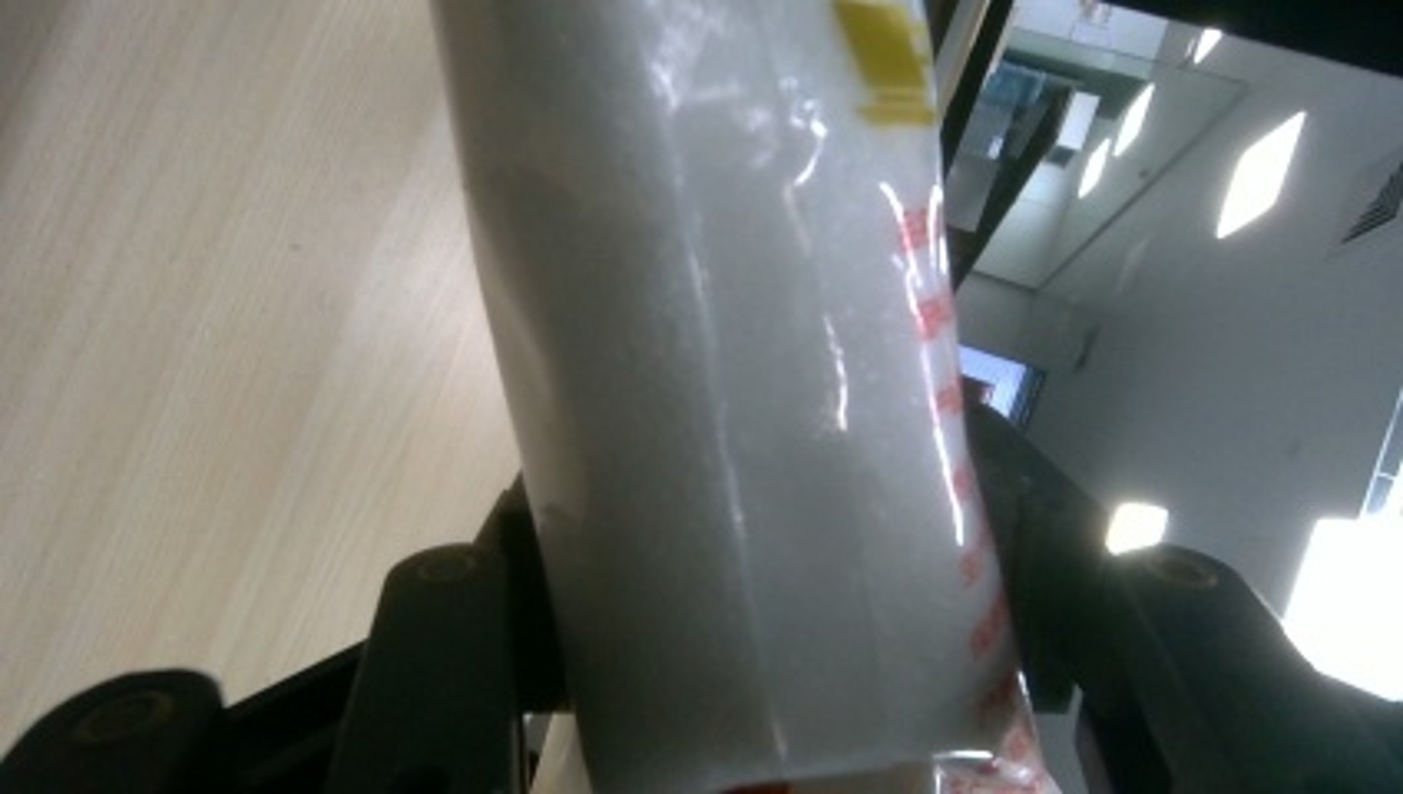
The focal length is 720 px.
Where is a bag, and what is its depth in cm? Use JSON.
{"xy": [729, 382], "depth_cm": 6.8}
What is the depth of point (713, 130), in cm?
6.6
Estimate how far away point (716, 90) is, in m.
0.07
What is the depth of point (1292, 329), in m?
2.93
